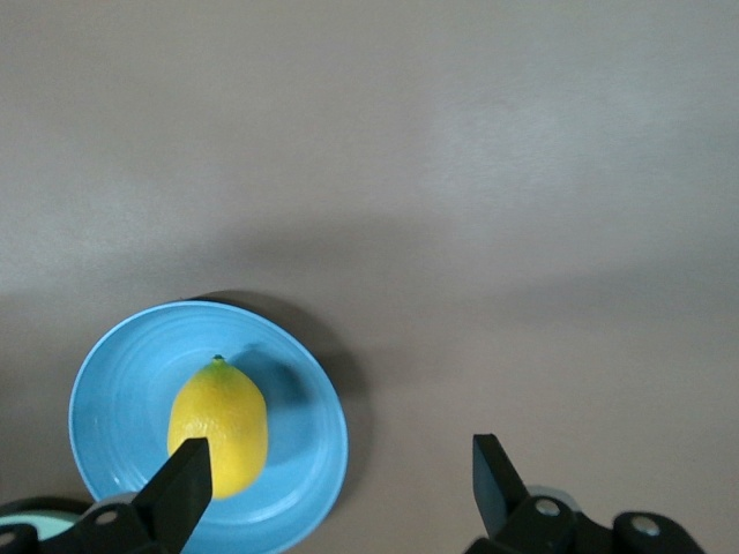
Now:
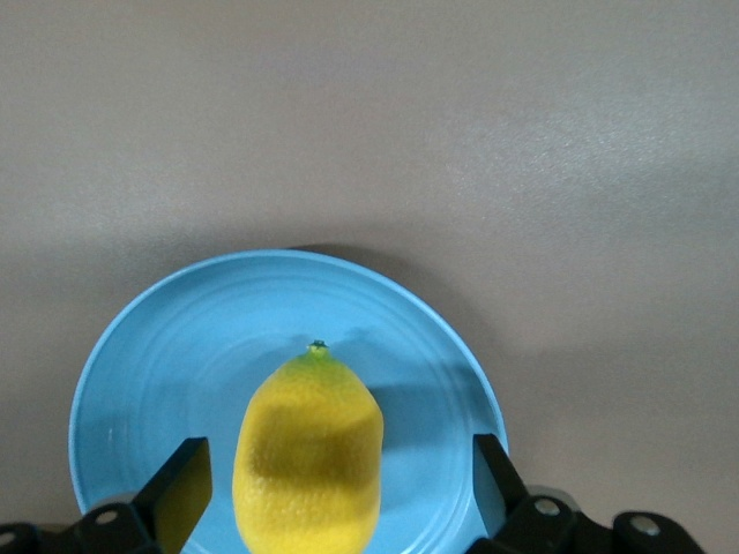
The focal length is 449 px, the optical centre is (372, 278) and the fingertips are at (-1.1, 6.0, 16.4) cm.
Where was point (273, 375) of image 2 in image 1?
[189, 378]
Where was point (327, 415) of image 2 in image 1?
[219, 401]
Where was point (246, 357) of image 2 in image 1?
[182, 367]
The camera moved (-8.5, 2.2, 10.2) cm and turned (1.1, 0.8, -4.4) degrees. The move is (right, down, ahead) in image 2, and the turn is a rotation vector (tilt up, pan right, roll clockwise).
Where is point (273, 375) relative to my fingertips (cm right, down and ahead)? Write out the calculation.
Same point in image 1: (189, 378)
Lens distortion: small
With the camera's turn undone = (189, 378) rotated by (-1.1, -0.8, 4.4) degrees = (173, 373)
Shift in x = 173 - 273 = -100 px
Pixels from centre = 173 - 372 = -199 px
Depth = (focal length · move right - pixels from centre · move ahead) / shift = (449 · (-8.5) - (-199) · 10.2) / (-100) = (-3816.5 - (-2029.8)) / (-100) = -1786.7 / (-100) = 17.9 cm
Right of the camera = (x - centre x) · depth / focal length = (273 - 372) · 17.9 / 449 = -3.9 cm
Down from the camera = (y - centre y) · depth / focal length = (375 - 278) · 17.9 / 449 = 3.9 cm
From the fingertips = (right, down, depth) - fingertips = (-3.9, 3.9, 17.9) - (-1.1, 6.0, 16.4) = (-2.8, -2.1, 1.5) cm
Would the fingertips close on that exact spot? no
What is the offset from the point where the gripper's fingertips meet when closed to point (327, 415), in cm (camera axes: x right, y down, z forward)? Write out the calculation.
Same point in image 1: (219, 401)
Lens distortion: small
With the camera's turn undone = (219, 401) rotated by (-1.1, -0.8, 4.4) degrees = (202, 398)
Shift in x = 202 - 327 = -125 px
Pixels from centre = 202 - 372 = -170 px
Depth = (focal length · move right - pixels from centre · move ahead) / shift = (449 · (-8.5) - (-170) · 10.2) / (-125) = (-3816.5 - (-1734)) / (-125) = -2082.5 / (-125) = 16.7 cm
Right of the camera = (x - centre x) · depth / focal length = (327 - 372) · 16.7 / 449 = -1.7 cm
Down from the camera = (y - centre y) · depth / focal length = (415 - 278) · 16.7 / 449 = 5.1 cm
From the fingertips = (right, down, depth) - fingertips = (-1.7, 5.1, 16.7) - (-1.1, 6.0, 16.4) = (-0.6, -0.9, 0.3) cm
Would the fingertips close on that exact spot? yes
